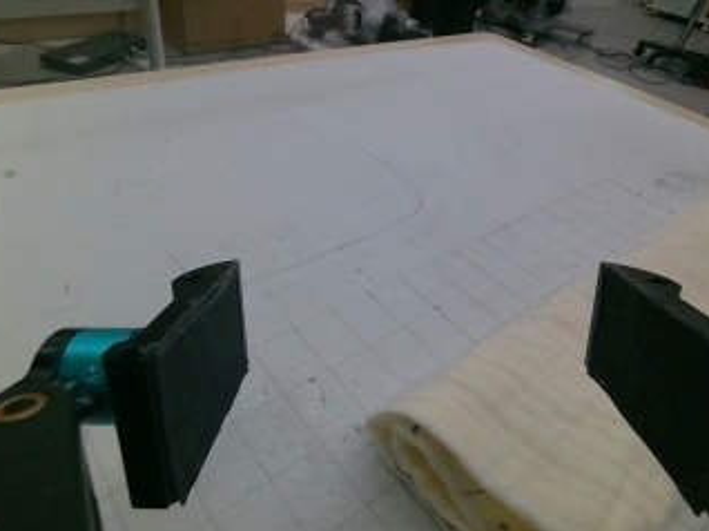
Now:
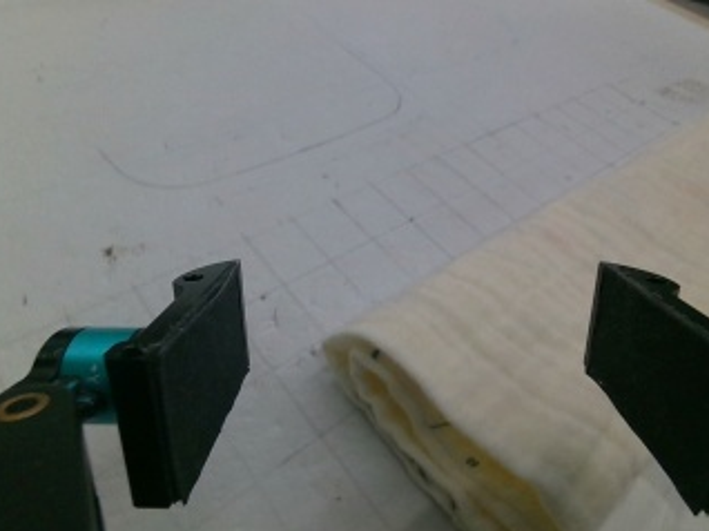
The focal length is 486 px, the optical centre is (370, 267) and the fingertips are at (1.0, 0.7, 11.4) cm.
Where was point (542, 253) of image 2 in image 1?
[555, 337]
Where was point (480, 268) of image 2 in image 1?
[501, 352]
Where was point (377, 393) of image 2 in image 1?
[417, 465]
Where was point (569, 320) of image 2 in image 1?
[581, 396]
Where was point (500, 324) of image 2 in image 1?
[521, 401]
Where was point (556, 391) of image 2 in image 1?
[573, 461]
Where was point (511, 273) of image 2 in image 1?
[529, 356]
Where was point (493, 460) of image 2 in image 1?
[521, 522]
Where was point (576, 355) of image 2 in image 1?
[589, 429]
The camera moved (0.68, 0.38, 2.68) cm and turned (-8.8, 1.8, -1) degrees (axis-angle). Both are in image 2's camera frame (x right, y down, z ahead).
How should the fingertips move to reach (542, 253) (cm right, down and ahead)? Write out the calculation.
Match in image 1: (555, 337)
Lens distortion: small
With the camera's turn undone = (555, 337) rotated by (8.8, -1.8, 1) degrees = (535, 265)
Parallax in y = 265 - 253 = 12 px
Pixels from centre = 265 - 267 = -2 px
Depth = (focal length · move down - pixels from centre · move ahead) / parallax = (486 · 0.38 - (-2) · 2.68) / 12 = (184.68 - (-5.36)) / 12 = 190.04 / 12 = 15.8 cm
Right of the camera = (x - centre x) · depth / focal length = (542 - 370) · 15.8 / 486 = 5.6 cm
Down from the camera = (y - centre y) · depth / focal length = (253 - 267) · 15.8 / 486 = -0.5 cm
From the fingertips = (right, down, depth) - fingertips = (5.6, -0.5, 15.8) - (1.0, 0.7, 11.4) = (4.6, -1.2, 4.4) cm
Between the fingers? no
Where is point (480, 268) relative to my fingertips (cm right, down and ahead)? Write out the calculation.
Match in image 1: (501, 352)
Lens distortion: small
With the camera's turn undone = (501, 352) rotated by (8.8, -1.8, 1) degrees = (482, 278)
Parallax in y = 278 - 268 = 10 px
Pixels from centre = 278 - 267 = 11 px
Depth = (focal length · move down - pixels from centre · move ahead) / parallax = (486 · 0.38 - 11 · 2.68) / 10 = (184.68 - 29.48) / 10 = 155.2 / 10 = 15.5 cm
Right of the camera = (x - centre x) · depth / focal length = (480 - 370) · 15.5 / 486 = 3.5 cm
Down from the camera = (y - centre y) · depth / focal length = (268 - 267) · 15.5 / 486 = 0.0 cm
From the fingertips = (right, down, depth) - fingertips = (3.5, 0.0, 15.5) - (1.0, 0.7, 11.4) = (2.5, -0.7, 4.1) cm
Between the fingers? no
